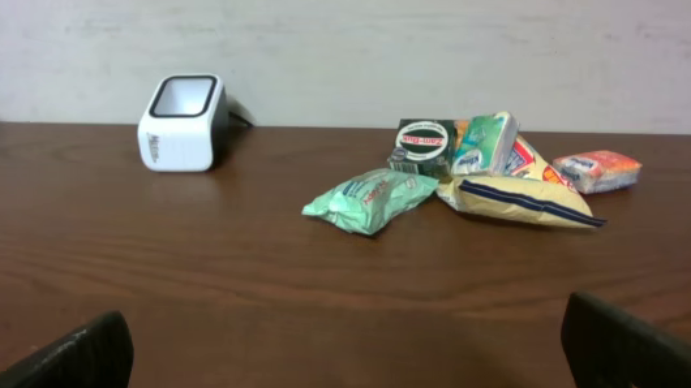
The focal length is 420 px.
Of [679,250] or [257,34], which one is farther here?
[257,34]

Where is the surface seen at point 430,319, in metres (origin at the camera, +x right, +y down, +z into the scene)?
(0.062, 0.092, 0.314)

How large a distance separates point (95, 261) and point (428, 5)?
46.3 cm

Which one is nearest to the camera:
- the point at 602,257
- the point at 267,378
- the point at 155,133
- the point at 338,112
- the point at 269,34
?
the point at 267,378

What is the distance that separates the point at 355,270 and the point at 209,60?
0.39m

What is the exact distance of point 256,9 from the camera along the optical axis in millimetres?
541

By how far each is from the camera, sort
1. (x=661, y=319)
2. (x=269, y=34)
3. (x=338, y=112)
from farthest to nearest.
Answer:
(x=338, y=112), (x=269, y=34), (x=661, y=319)

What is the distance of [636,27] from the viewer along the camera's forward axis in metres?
0.52

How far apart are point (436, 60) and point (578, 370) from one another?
520mm

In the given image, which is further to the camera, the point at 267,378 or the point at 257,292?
the point at 257,292

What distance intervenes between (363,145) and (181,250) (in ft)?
0.91

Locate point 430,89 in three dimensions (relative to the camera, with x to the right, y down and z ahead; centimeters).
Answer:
(11.6, -14.4, 57.8)

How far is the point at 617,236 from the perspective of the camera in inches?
15.52

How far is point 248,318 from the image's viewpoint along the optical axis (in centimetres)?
31.7

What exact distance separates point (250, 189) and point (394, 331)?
24.4cm

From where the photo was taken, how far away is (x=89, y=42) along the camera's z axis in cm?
58.3

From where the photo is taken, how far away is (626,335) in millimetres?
75

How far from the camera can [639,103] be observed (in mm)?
564

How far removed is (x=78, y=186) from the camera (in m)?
0.48

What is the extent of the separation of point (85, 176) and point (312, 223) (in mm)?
302

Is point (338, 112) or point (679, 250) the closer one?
point (679, 250)

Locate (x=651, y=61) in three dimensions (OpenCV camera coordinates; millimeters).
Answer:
(385, -167, 535)

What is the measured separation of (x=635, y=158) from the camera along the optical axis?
0.53 metres
